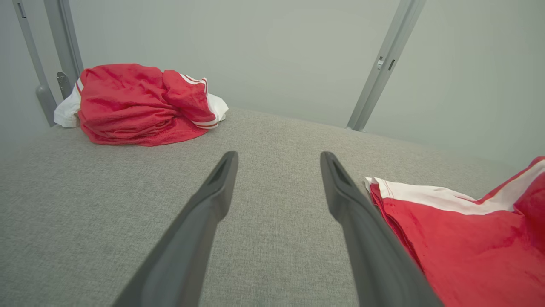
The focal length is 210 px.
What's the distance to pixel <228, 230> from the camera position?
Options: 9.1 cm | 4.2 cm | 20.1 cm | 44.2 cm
20.1 cm
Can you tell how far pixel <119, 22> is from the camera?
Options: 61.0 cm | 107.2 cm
61.0 cm
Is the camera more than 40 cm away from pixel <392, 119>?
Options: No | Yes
Yes
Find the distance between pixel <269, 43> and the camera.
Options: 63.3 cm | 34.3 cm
63.3 cm
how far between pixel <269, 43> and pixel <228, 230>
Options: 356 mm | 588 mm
588 mm
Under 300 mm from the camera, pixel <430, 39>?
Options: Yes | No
No
